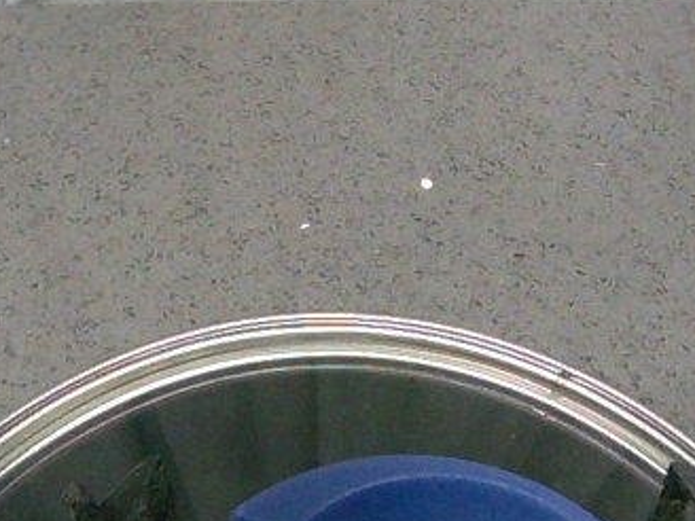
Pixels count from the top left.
Q1. Measure the spot at pixel [426, 435] to the spot at pixel [206, 90], straight line. Use cm. Return JSON.
A1. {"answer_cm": 22.6}

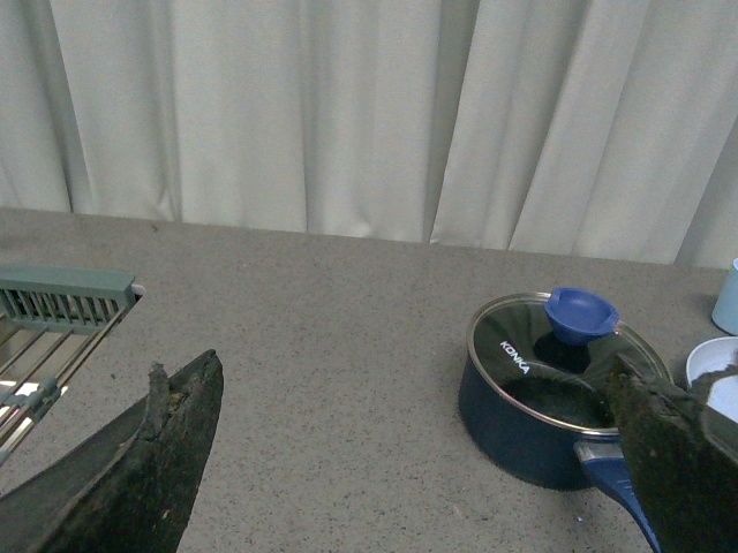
Q2. Measure the spot at pixel [477, 437] to the spot at pixel [436, 375], straight line. Use cm. Return JSON.
A2. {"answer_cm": 9.5}

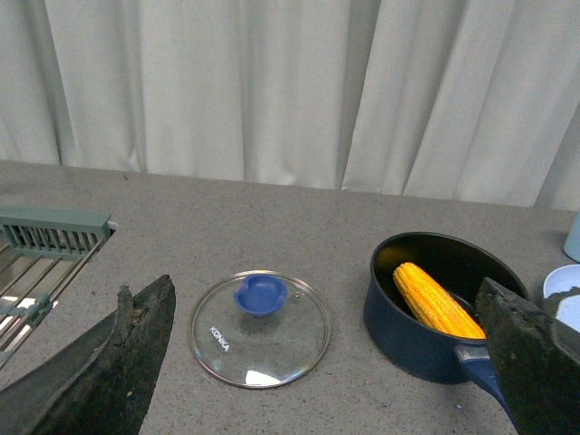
Q3. Measure the spot at pixel [171, 201] to the spot at pixel [285, 294], straight line. Use cm. Return JSON.
A3. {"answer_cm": 35.0}

